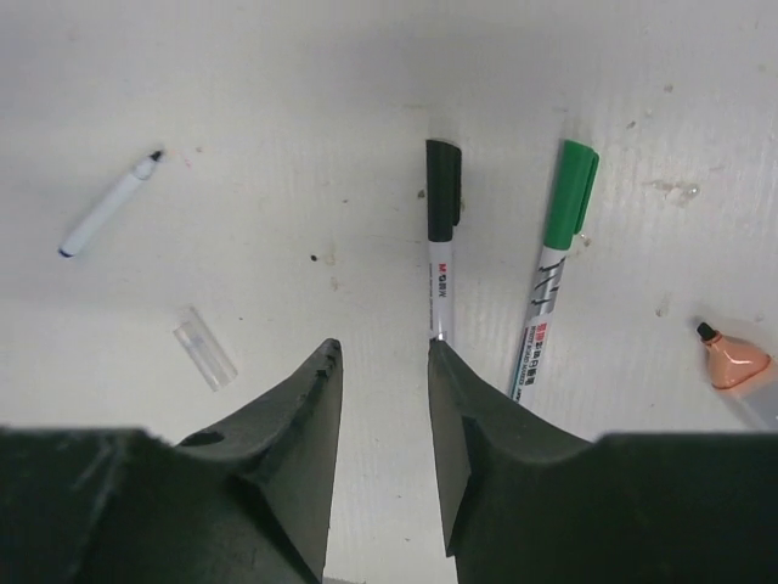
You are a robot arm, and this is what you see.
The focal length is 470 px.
[request] Would nudging the green-capped pen located at (576, 170) leftward in the camera's view give it more room from the white pen located at (119, 194)?
[reply] no
[request] If the green-capped pen located at (576, 170) and the white pen located at (119, 194) swapped places, which one would move rightward in the picture, the green-capped pen located at (576, 170) or the white pen located at (119, 194)?
[reply] the white pen
